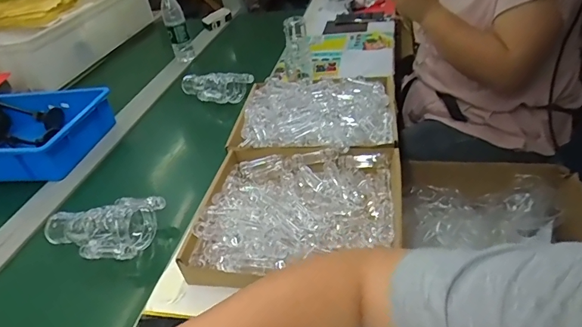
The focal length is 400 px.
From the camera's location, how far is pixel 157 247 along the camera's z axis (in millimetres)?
715

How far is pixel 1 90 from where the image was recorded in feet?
3.975

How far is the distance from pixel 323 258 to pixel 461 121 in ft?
2.266

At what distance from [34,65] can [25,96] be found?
0.795 ft

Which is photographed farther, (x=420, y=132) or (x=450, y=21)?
(x=420, y=132)

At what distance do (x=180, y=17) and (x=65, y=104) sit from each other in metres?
0.464

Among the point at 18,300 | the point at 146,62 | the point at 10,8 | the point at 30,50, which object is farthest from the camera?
the point at 146,62

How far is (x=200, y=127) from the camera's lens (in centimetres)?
111.6

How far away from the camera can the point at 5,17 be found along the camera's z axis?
1.415 metres

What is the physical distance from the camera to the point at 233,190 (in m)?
0.663

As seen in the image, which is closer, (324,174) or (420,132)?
(324,174)

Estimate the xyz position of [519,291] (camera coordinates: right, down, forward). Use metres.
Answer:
(0.141, 0.079, 0.250)

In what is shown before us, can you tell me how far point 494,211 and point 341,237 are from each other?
1.392ft

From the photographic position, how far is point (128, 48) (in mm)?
1699

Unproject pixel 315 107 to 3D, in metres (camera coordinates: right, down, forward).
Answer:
(0.048, -0.113, 0.808)

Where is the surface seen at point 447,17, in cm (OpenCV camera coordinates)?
(32.0, -30.0, 82.9)

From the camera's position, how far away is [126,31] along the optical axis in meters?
1.648

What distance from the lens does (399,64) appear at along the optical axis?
151.4 cm

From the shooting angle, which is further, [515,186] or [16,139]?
[16,139]

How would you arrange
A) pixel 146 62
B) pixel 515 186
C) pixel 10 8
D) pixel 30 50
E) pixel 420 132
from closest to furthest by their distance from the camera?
pixel 515 186
pixel 420 132
pixel 30 50
pixel 10 8
pixel 146 62

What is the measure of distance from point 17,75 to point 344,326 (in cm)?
136.6

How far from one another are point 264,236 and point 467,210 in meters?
0.500

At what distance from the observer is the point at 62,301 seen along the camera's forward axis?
67.9 cm
